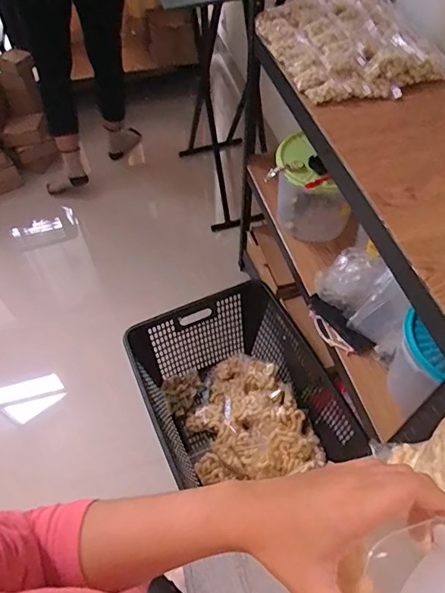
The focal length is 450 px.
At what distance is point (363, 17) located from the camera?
3.169 feet

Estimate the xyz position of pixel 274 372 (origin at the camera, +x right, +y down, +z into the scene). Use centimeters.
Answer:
(15.8, 23.3, 136.3)

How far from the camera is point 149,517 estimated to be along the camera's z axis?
0.312m

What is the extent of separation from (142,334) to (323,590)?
1.051 metres

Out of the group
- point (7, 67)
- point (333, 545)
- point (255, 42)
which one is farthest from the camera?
point (7, 67)

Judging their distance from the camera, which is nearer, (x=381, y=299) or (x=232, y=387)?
(x=381, y=299)

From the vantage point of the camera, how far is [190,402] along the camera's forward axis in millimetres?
1438

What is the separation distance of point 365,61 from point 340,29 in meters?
0.121

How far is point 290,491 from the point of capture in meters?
0.290

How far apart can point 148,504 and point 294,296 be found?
3.718ft

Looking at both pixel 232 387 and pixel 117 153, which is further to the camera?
pixel 117 153

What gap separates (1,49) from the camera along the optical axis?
219.3 cm

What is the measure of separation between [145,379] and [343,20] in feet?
3.406

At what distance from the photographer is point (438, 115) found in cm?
81.8

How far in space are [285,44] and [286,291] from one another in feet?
2.290

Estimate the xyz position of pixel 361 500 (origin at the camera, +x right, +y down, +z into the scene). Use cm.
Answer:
(8.1, 12.0, 26.2)

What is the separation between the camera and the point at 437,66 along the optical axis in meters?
0.861

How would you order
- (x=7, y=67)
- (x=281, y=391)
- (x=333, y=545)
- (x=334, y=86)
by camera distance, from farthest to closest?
(x=7, y=67) → (x=281, y=391) → (x=334, y=86) → (x=333, y=545)

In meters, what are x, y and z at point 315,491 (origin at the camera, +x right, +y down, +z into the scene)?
(0.059, 0.123, 0.282)

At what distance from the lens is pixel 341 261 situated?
38.98 inches

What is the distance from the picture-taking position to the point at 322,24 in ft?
3.190

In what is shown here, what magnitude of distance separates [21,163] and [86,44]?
2.027ft

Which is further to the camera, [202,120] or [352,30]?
[202,120]
